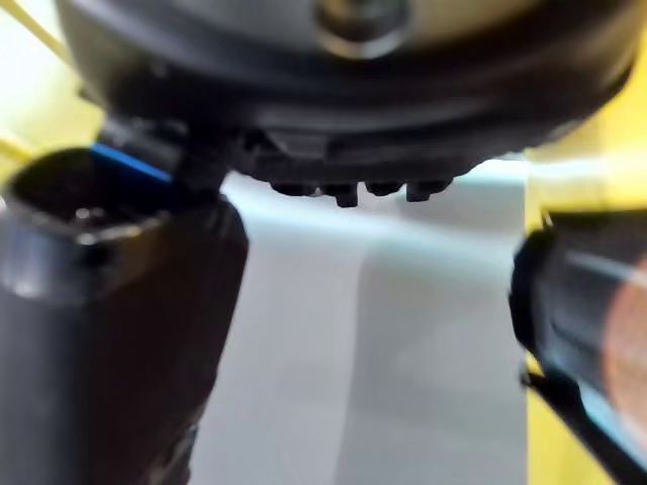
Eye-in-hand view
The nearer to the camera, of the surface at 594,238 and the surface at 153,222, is the surface at 153,222.
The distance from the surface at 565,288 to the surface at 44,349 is 11.0 cm.
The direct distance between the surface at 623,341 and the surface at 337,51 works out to 9.3 cm.
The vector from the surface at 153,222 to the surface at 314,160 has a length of 3.3 cm.
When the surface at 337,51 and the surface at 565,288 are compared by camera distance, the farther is the surface at 565,288.
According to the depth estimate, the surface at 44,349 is 4.3 cm from the camera.
